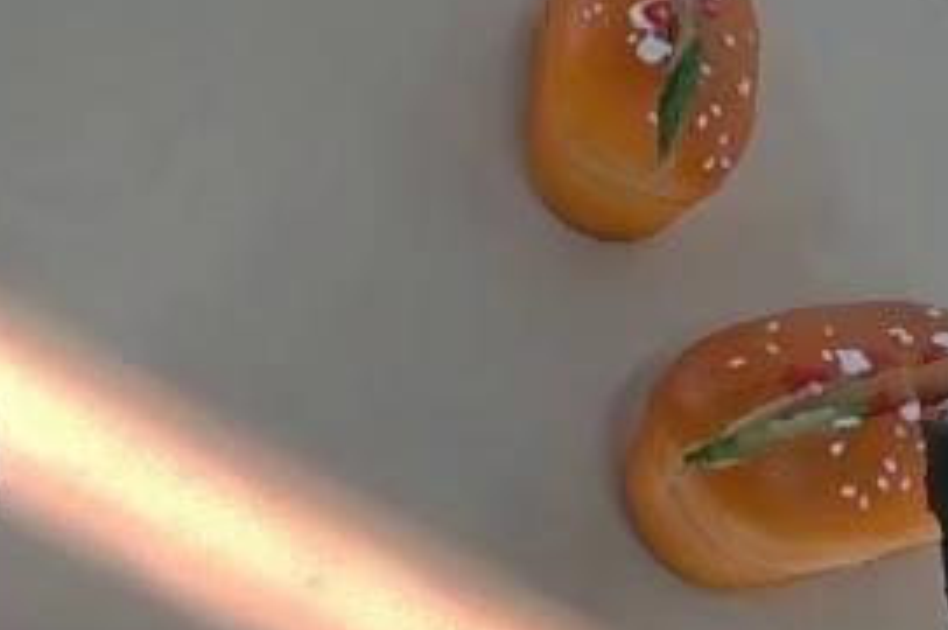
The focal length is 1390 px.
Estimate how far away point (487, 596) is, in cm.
21.0
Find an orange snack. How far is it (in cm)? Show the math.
Pixel: (645, 64)
Edges: (538, 60), (758, 76)
Span in pixels = √((758 - 538)² + (76 - 60)²) = 221 px
Physical span ≈ 4.1 cm
Distance from the camera = focal length · physical span / span in pixels = 1390 · 4.1 / 221 = 25.8 cm
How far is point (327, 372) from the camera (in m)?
0.223
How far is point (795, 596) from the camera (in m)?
0.226
